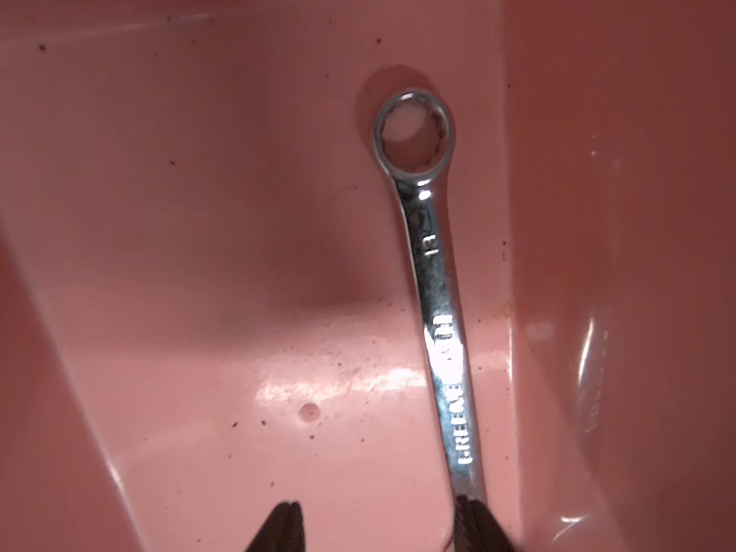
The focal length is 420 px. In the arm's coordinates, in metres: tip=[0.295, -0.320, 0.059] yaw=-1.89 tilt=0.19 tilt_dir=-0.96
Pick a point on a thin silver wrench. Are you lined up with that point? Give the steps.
Thin silver wrench: at (419, 189)
Going straight down, the gripper lands at: (368, 411)
Error right in the image ≈ 0.013 m
Error up in the image ≈ 0.064 m
Image right, in the arm's axes = (cos(yaw), sin(yaw)) = (cos(-1.89), sin(-1.89)) = (-0.314, -0.949)
Image up, in the arm's axes = (-sin(yaw), cos(yaw)) = (0.949, -0.314)
Move = error right · image right + error up · image up = 0.013 · (-0.314, -0.949) + 0.064 · (0.949, -0.314) = (0.057, -0.032) m
Target = tip + move = (0.295, -0.320) + (0.057, -0.032) = (0.352, -0.352) m
Length of the move = √(0.057² + (-0.032)²) = 0.065 m
Lined up (within 0.02 m)? 0.065 ≥ 0.02, so no
